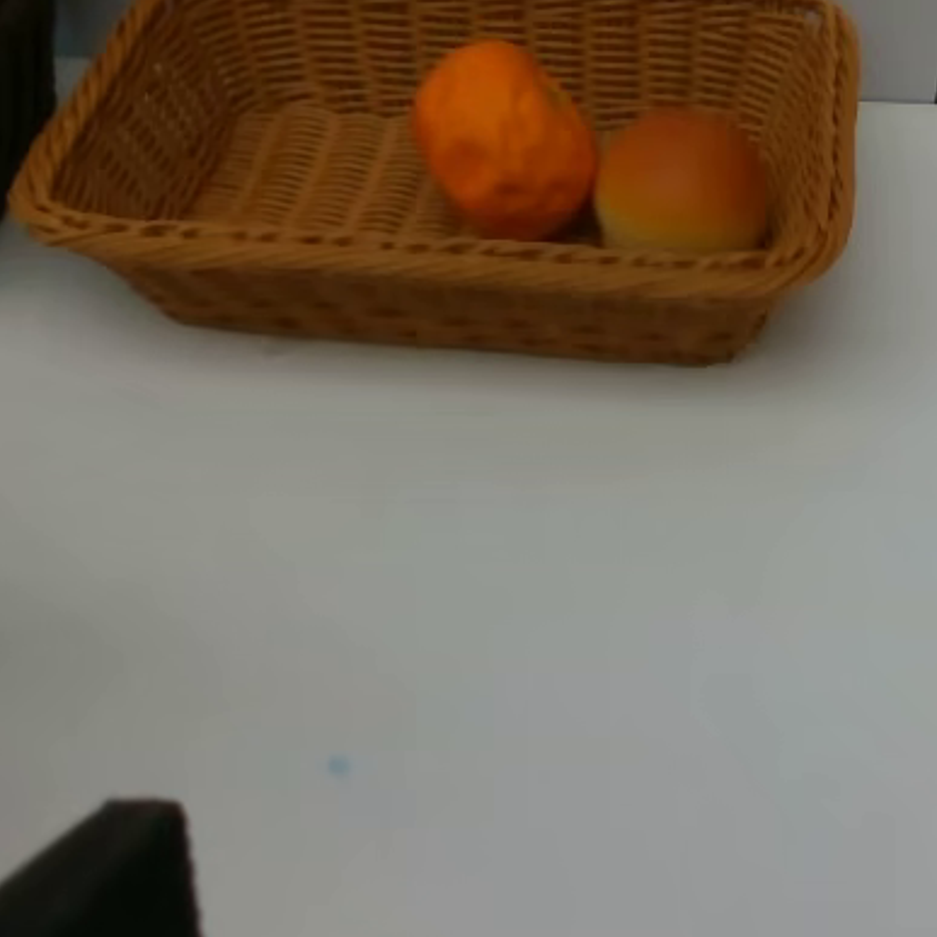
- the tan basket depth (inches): 23
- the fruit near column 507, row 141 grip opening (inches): 3
